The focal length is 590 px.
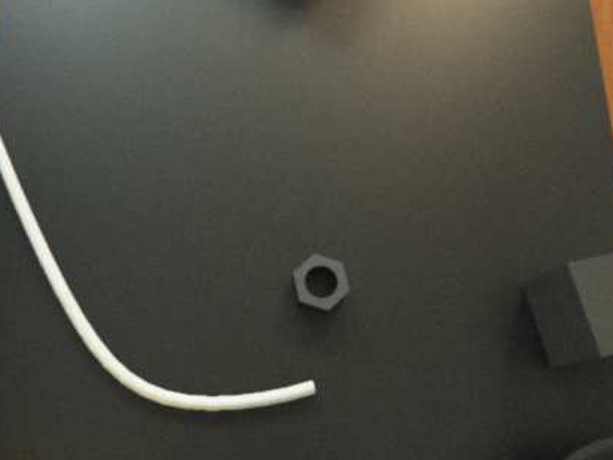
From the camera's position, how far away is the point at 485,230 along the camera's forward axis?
12.96 inches

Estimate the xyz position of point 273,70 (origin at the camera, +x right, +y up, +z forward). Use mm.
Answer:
(-20, 91, 346)

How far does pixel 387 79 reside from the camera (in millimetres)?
352

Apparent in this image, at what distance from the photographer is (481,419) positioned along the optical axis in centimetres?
29.6

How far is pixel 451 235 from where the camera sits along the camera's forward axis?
326mm

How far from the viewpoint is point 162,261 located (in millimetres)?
303

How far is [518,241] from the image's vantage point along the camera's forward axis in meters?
0.329

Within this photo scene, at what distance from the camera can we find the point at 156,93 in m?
0.333

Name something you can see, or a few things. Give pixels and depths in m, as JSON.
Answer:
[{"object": "nut", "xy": [331, 273], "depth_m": 0.303}]

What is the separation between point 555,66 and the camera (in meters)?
0.369
